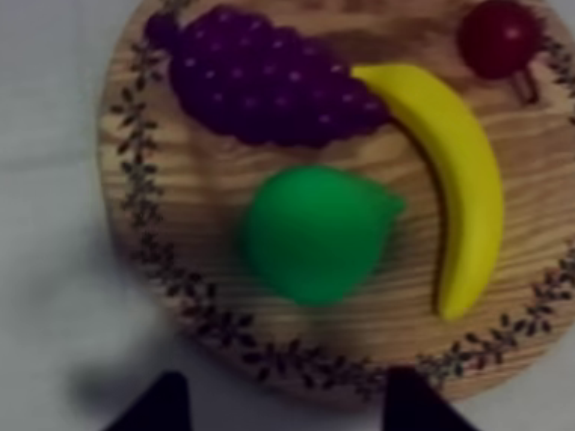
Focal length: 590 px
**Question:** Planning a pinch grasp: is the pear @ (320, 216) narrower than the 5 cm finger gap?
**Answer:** nope

